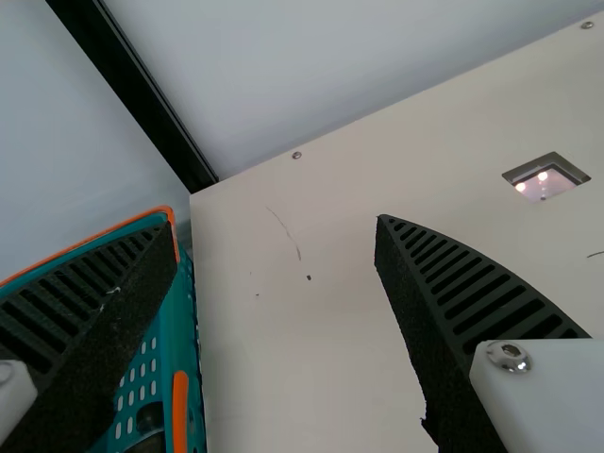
<question>How far into the scene is the point at (587, 406), counting from the camera?</question>
<answer>Depth: 0.060 meters.</answer>
<question>How far back from the lens is the point at (302, 60)?</question>
<answer>I'd estimate 0.498 meters.</answer>
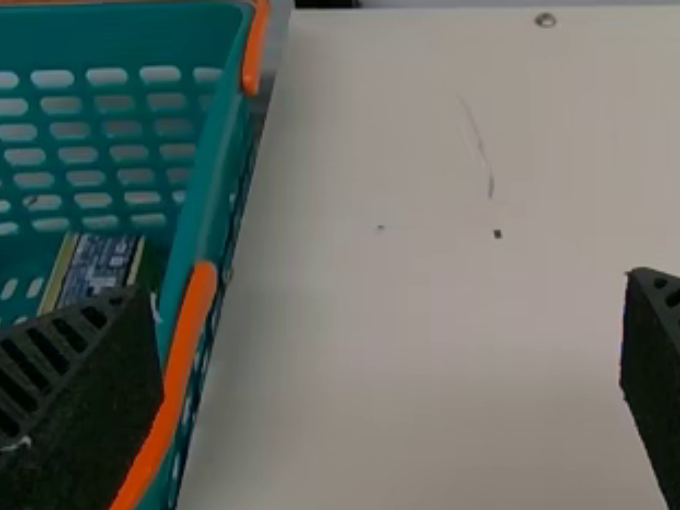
<question>How far into the scene is the point at (444, 410), counting from the camera?</question>
<answer>Depth: 0.348 meters.</answer>
<question>How far back from the lens is the point at (289, 425)?</question>
<answer>I'd estimate 0.352 meters.</answer>
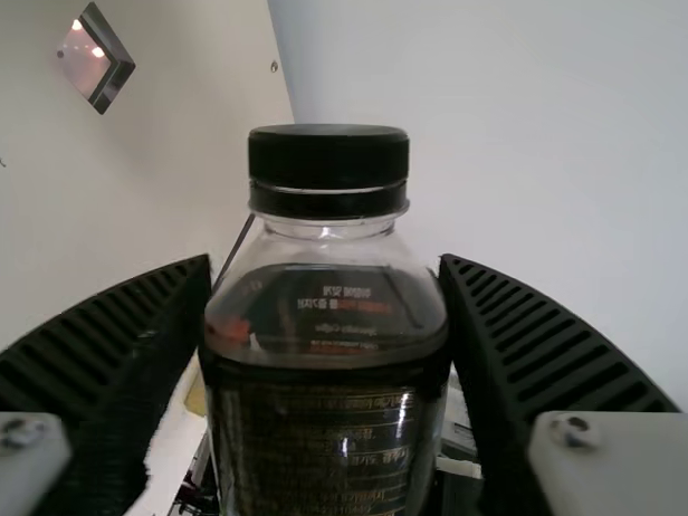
<question>How far into the scene is the point at (341, 419), counting from the camera?</question>
<answer>Depth: 0.085 meters.</answer>
<question>How far back from the lens is the point at (668, 303)?</question>
<answer>I'd estimate 0.772 meters.</answer>
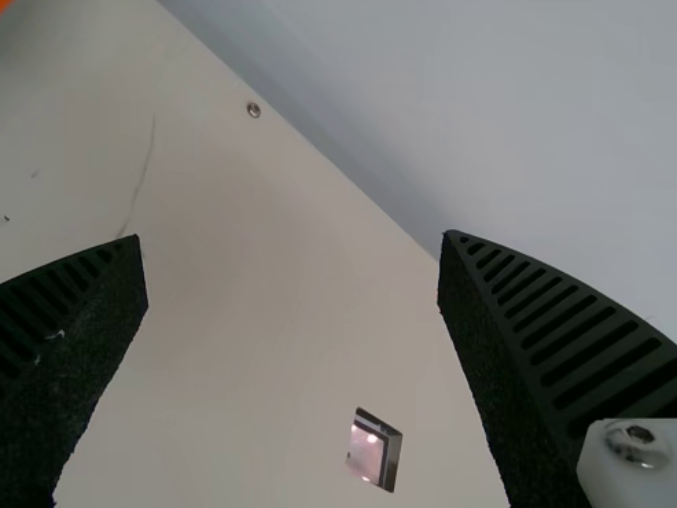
<question>How far into the scene is the point at (615, 383), counting from the camera?</question>
<answer>Depth: 0.082 meters.</answer>
<question>How far back from the lens is the point at (124, 88)?</question>
<answer>I'd estimate 0.363 meters.</answer>
